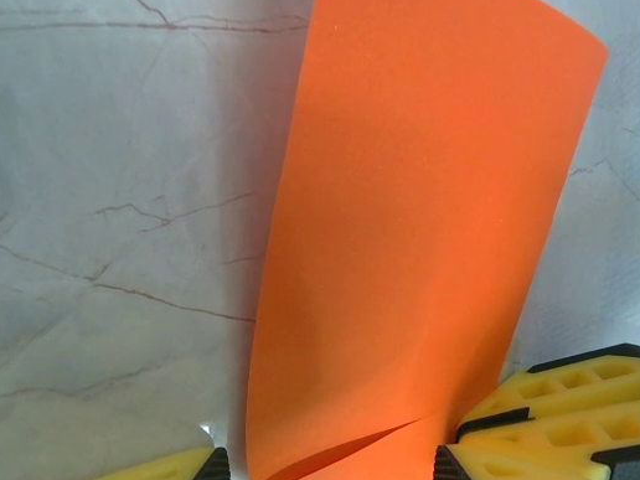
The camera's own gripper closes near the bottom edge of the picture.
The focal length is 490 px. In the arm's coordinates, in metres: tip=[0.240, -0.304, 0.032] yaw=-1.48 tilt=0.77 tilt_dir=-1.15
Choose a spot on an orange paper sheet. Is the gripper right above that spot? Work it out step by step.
Orange paper sheet: pixel (442, 103)
Where the gripper would land: (288, 443)
Gap right in the picture: about 0.042 m
Gap up in the picture: about 0.071 m
Picture right, in the arm's axes = (cos(yaw), sin(yaw)) = (cos(-1.48), sin(-1.48)) = (0.091, -0.996)
Picture up, in the arm's axes = (-sin(yaw), cos(yaw)) = (0.996, 0.091)
Move = gap right * picture right + gap up * picture up = 0.042 * (0.091, -0.996) + 0.071 * (0.996, 0.091) = (0.075, -0.035) m
Target = tip + move = (0.240, -0.304) + (0.075, -0.035) = (0.315, -0.339) m
Distance to move = sqrt(0.075^2 + (-0.035)^2) = 0.083 m
Lined up (within 0.02 m)? 0.083 >= 0.02, so no
